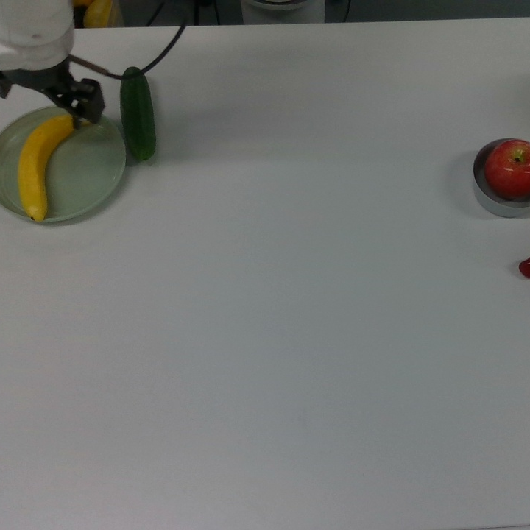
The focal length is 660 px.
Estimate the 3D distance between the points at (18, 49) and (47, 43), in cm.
2.8
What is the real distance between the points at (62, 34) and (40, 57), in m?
0.035
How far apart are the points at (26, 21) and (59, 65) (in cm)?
10.1
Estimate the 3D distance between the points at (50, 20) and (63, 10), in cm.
1.8
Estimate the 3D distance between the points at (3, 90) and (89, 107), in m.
0.123
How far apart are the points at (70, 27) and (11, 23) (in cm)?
6.3
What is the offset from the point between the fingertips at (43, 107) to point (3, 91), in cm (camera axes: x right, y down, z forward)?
-3.5, -1.2, -3.2
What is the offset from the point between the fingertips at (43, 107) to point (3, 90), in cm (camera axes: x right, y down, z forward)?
-3.5, -1.3, -3.3
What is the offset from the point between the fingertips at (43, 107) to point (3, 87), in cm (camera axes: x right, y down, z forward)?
-3.2, -1.5, -3.8
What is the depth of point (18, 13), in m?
0.582
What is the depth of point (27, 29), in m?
0.610
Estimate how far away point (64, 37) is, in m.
0.651
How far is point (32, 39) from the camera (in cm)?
62.3
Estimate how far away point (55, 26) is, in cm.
62.6
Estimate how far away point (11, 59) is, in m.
0.643
